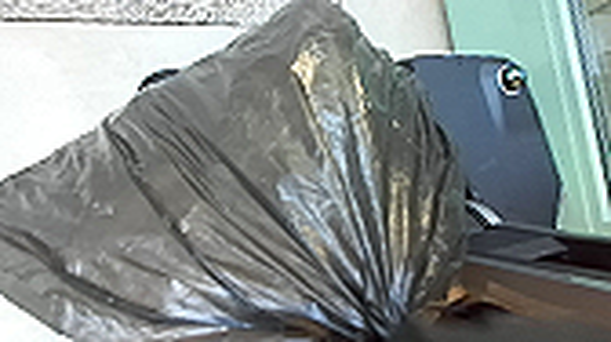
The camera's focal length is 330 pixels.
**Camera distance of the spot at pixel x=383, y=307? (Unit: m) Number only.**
0.123

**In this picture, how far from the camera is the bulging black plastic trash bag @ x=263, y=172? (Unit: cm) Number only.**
13.7

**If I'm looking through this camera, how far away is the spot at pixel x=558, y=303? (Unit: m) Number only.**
0.208

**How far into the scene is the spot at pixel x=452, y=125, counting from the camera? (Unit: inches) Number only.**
21.4

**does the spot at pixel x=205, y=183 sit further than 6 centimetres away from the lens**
Yes.

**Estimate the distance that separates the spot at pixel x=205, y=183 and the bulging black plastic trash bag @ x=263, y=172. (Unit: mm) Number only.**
30

